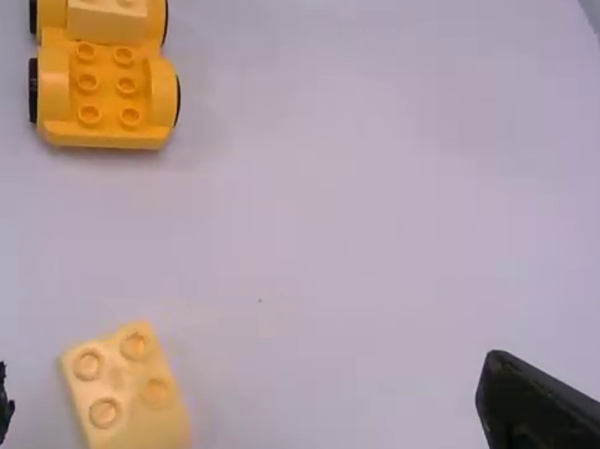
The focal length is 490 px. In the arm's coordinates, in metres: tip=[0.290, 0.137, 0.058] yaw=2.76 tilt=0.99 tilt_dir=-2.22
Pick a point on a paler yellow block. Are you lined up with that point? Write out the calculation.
Paler yellow block: at (107, 14)
Going straight down, the gripper lands at: (154, 414)
Offset right in the picture ≈ -0.036 m
Offset up in the picture ≈ 0.149 m
Picture right, in the arm's axes = (cos(yaw), sin(yaw)) = (cos(2.76), sin(2.76)) = (-0.928, 0.372)
Picture up, in the arm's axes = (-sin(yaw), cos(yaw)) = (-0.372, -0.928)
Move = offset right × picture right + offset up × picture up = -0.036 × (-0.928, 0.372) + 0.149 × (-0.372, -0.928) = (-0.022, -0.152) m
New position = tip + move = (0.290, 0.137) + (-0.022, -0.152) = (0.268, -0.015) m
Length of the move = √((-0.022)² + (-0.152)²) = 0.154 m
Lined up (within 0.02 m)? 0.154 ≥ 0.02, so no
